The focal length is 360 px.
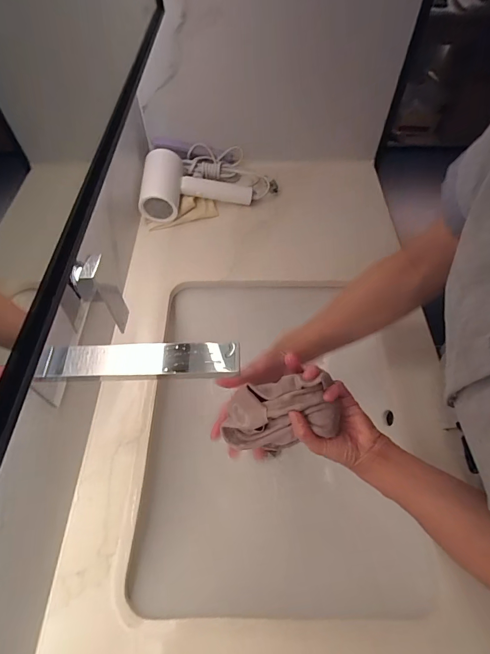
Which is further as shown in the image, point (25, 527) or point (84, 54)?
point (84, 54)

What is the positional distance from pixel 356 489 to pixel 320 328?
0.847 feet

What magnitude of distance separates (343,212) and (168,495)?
78.1 cm

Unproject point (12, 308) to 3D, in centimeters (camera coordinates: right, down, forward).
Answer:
(-32.8, -2.6, 50.9)

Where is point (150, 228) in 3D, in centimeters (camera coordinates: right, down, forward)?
(-18.2, -18.9, 69.7)

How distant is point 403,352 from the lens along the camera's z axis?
22.62 inches

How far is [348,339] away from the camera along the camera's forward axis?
48.9cm

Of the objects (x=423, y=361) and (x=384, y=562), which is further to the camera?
(x=423, y=361)

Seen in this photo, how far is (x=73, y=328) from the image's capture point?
0.499 metres

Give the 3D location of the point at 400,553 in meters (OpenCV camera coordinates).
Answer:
(0.205, 0.297, 0.472)

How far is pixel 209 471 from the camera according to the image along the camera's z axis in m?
0.563

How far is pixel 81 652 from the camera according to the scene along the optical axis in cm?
37.1

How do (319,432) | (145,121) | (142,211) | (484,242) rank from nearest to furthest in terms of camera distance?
(484,242), (319,432), (142,211), (145,121)

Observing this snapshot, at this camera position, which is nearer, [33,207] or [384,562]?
[384,562]

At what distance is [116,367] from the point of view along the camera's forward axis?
0.367 m

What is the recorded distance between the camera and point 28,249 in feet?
2.549

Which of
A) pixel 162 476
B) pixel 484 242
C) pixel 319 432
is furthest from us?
pixel 162 476

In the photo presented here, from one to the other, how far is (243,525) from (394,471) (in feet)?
0.835

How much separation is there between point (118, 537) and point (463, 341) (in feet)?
1.354

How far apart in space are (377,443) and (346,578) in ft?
0.664

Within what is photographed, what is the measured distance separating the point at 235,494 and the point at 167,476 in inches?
4.20

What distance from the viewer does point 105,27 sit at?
0.714 m

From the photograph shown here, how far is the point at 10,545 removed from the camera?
455 millimetres
